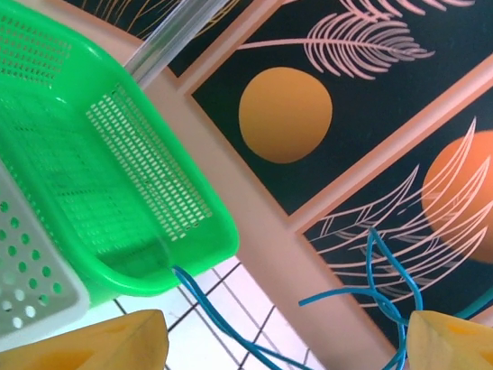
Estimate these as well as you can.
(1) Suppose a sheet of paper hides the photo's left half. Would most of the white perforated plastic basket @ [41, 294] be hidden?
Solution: yes
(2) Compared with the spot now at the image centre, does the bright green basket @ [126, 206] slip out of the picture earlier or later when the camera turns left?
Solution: later
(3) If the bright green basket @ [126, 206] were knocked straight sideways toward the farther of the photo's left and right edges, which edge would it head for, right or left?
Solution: right
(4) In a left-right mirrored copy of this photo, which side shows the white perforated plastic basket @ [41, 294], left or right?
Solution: right
